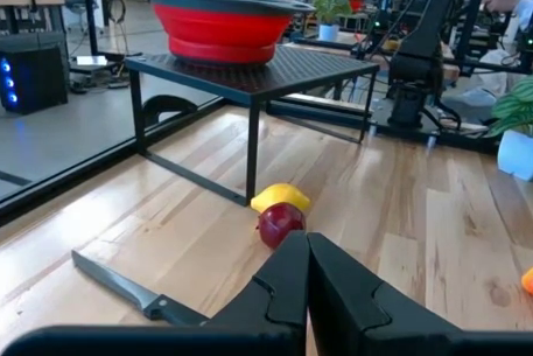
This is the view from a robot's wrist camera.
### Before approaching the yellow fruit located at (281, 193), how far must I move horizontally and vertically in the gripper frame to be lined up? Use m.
Go 0.002 meters right and 0.091 meters down.

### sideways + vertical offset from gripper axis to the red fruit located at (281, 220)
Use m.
The gripper should go 0.001 meters right and 0.098 meters down.

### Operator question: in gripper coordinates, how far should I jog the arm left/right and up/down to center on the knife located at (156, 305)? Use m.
The sideways and vertical offset from the gripper's axis to the knife located at (156, 305) is 0.098 meters left and 0.129 meters down.

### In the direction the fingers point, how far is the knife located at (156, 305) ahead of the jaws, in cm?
14.7 centimeters along the approach axis.

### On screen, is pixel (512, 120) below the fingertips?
No.

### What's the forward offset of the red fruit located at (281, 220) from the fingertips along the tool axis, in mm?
Roughly 240 millimeters ahead of the tips.

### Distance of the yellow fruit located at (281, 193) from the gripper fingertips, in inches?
Roughly 12.2 inches.

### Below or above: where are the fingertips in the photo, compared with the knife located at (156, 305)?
The fingertips appear above the knife located at (156, 305) in the photo.

